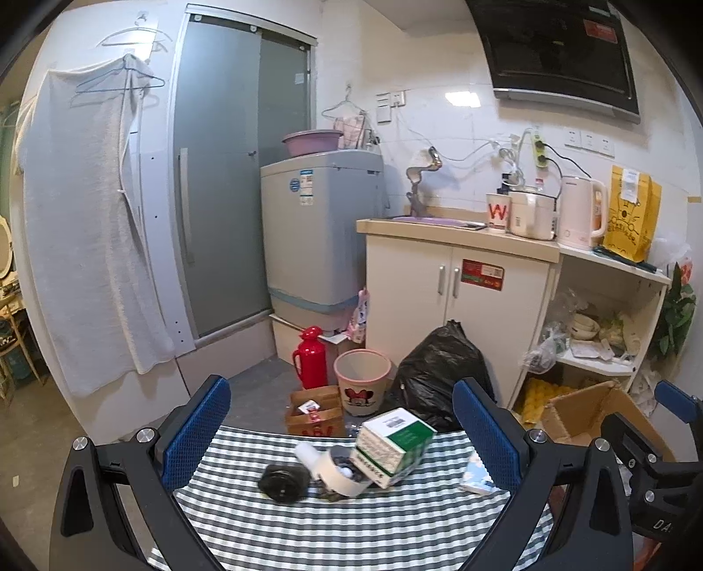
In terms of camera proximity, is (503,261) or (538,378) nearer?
(503,261)

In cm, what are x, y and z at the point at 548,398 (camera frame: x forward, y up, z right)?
(84.4, -40.8, 88.1)

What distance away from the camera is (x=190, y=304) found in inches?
44.07

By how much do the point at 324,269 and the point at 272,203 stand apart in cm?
41.3

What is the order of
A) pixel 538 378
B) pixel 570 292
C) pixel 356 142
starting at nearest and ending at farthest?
pixel 570 292
pixel 538 378
pixel 356 142

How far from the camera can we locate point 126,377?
2.830ft

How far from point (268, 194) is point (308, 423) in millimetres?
982

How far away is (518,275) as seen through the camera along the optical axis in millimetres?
702

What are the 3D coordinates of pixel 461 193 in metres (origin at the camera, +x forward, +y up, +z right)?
(1.099, 0.502, 0.556)

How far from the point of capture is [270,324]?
1494 millimetres

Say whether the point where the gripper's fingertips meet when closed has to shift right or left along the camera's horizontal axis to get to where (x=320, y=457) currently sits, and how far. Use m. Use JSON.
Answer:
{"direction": "left", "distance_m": 0.030}

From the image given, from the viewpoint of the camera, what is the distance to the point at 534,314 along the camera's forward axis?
2.277ft

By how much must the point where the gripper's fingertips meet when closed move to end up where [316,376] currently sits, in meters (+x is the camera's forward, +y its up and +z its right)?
(1.012, -0.289, -0.106)

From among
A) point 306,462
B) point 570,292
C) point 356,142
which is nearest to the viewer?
point 306,462

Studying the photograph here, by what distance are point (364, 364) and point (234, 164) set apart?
111.6cm

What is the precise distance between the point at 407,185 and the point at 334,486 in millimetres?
1314

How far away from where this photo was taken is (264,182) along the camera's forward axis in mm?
1154

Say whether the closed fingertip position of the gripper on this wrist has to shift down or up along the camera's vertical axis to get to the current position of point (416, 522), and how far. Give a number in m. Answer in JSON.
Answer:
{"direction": "down", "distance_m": 0.266}

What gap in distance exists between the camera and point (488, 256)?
0.750 metres

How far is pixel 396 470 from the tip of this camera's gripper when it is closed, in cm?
26.5

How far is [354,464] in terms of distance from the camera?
351mm

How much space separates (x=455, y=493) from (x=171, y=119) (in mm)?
1470

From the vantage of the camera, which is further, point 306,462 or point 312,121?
point 312,121

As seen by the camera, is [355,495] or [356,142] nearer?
[355,495]

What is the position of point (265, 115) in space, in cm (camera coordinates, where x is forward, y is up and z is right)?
(115.5, 99.1, -40.4)

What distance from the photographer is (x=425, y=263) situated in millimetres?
906

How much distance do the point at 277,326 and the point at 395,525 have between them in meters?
1.264
